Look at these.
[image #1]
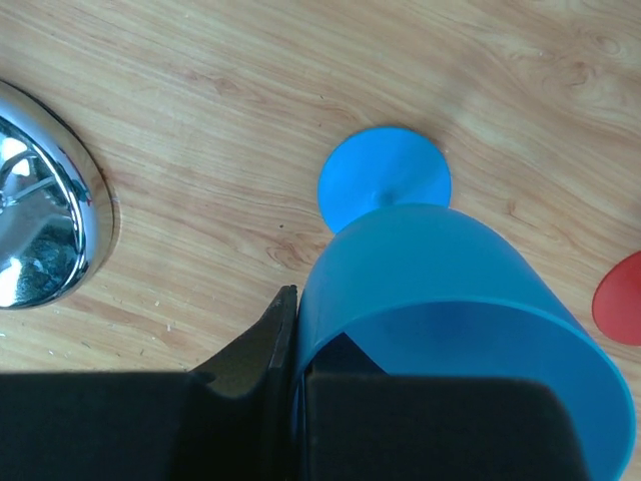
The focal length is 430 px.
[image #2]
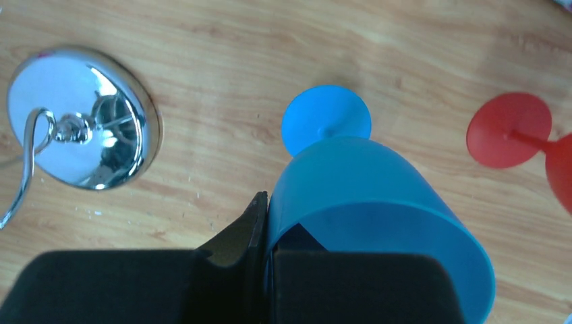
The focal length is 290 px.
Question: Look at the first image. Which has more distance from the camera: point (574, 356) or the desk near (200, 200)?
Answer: The desk near (200, 200) is the farther one.

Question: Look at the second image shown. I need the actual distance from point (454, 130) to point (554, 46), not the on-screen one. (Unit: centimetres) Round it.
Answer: Roughly 10 cm in a straight line.

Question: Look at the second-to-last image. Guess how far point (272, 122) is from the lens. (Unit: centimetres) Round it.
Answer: Approximately 23 cm.

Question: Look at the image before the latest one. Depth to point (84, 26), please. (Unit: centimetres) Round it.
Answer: It's about 22 cm away.

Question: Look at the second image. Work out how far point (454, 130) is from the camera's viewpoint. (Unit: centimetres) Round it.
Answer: It's 28 cm away.

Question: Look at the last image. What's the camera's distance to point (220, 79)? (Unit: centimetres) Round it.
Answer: 28 cm from the camera.

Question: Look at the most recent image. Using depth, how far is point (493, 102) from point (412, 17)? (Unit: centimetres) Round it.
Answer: ~11 cm

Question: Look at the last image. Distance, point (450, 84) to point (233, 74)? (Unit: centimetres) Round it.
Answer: My estimate is 20 cm.

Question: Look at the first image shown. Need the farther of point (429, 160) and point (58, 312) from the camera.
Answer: Point (58, 312), it's more distant.

